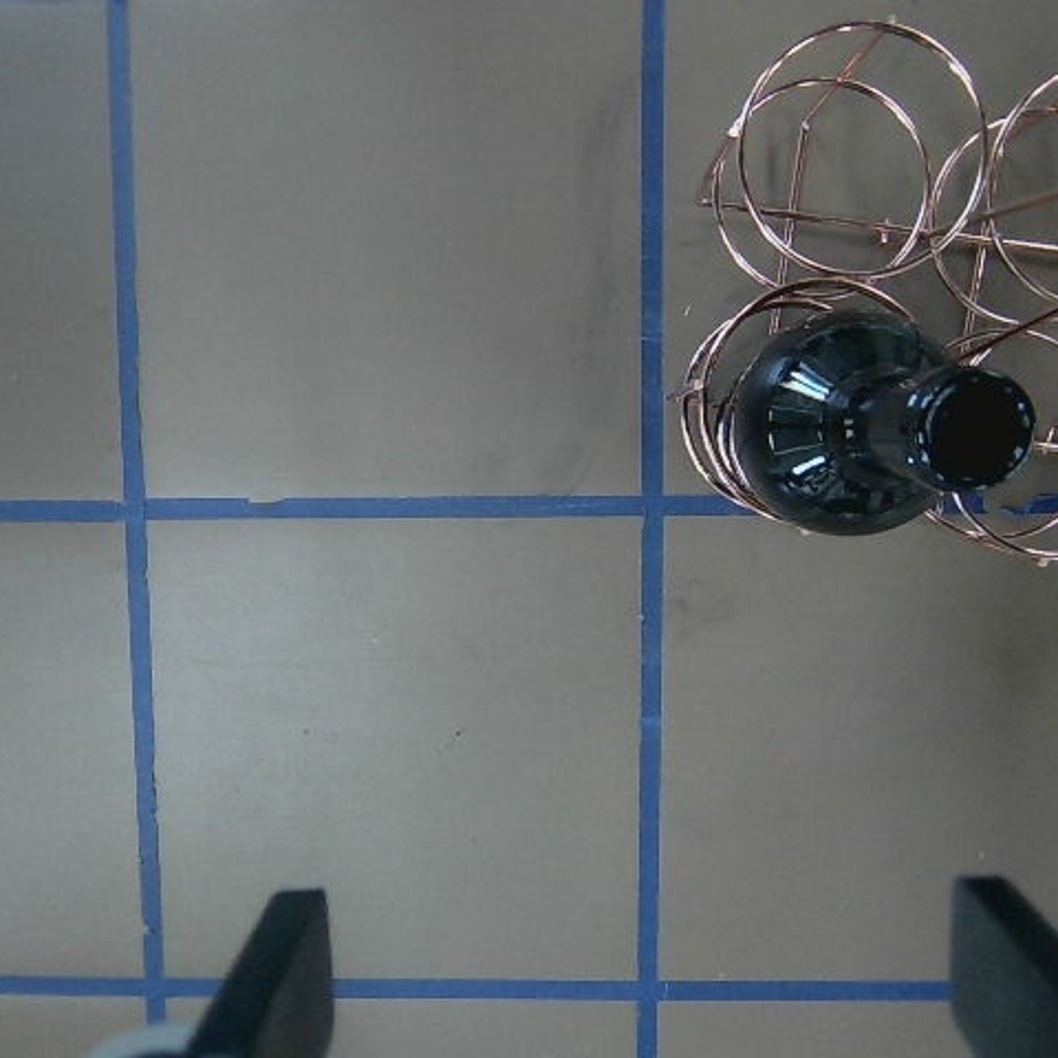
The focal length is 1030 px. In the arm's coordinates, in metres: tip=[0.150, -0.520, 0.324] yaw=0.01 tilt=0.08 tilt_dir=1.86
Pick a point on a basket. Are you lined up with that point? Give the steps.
Basket: pixel (887, 131)
Going straight down, the gripper lands at: (601, 625)
Error right in the image: about 0.135 m
Error up in the image: about 0.223 m
Image right, in the arm's axes = (cos(yaw), sin(yaw)) = (cos(0.01), sin(0.01)) = (1.000, 0.010)
Image up, in the arm's axes = (-sin(yaw), cos(yaw)) = (-0.010, 1.000)
Move = error right * image right + error up * image up = 0.135 * (1.000, 0.010) + 0.223 * (-0.010, 1.000) = (0.133, 0.224) m
Goal = tip + move = (0.150, -0.520) + (0.133, 0.224) = (0.283, -0.296) m
Distance to move = sqrt(0.133^2 + 0.224^2) = 0.261 m
Lined up (within 0.02 m)? 0.261 >= 0.02, so no
